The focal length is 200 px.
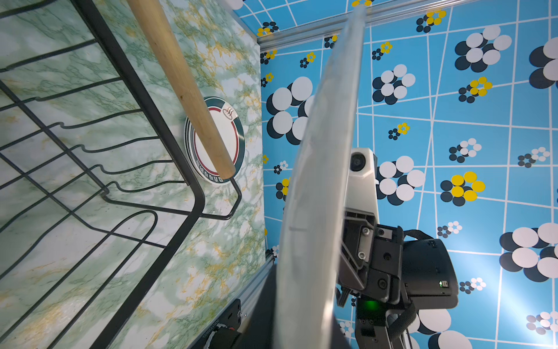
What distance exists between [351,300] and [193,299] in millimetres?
511

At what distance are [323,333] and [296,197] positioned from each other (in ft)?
0.143

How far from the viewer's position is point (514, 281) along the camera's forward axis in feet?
1.636

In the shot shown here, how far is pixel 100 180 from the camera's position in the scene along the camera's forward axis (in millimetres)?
260

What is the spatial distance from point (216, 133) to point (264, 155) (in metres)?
0.548

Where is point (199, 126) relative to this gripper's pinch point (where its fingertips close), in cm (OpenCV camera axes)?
(-8.1, -8.1, 8.0)

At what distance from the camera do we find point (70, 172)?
0.233 meters

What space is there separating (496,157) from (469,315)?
412 mm

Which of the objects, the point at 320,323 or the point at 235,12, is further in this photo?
the point at 235,12

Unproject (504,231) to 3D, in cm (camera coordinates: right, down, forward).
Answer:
(54.7, 16.9, 50.1)

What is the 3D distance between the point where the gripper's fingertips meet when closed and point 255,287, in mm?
622

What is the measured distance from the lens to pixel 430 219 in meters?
0.560

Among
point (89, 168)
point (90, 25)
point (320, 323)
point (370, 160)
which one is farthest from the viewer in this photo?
point (89, 168)

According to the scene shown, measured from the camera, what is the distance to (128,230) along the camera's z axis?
0.290m

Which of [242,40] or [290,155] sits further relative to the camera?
[290,155]

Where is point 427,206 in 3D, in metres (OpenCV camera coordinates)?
(0.391, 0.119, 0.561)

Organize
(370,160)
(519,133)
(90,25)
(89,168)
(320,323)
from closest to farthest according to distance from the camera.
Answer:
(320,323)
(90,25)
(370,160)
(89,168)
(519,133)

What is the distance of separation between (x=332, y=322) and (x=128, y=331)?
0.385 meters

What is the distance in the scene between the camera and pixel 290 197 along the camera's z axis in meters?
0.087

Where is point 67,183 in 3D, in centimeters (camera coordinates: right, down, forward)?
(-26.0, 2.4, 22.6)

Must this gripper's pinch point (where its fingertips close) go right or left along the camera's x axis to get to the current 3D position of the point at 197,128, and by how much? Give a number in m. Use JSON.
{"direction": "left", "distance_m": 0.083}

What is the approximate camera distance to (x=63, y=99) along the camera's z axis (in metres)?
0.228

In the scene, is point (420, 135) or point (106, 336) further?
point (420, 135)

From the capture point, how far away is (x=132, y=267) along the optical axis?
0.963 feet

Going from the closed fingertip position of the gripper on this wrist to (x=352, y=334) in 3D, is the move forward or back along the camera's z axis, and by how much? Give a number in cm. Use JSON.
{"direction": "back", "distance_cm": 3.4}

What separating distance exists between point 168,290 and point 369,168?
392mm

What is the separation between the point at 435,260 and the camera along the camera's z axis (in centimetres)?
21.5
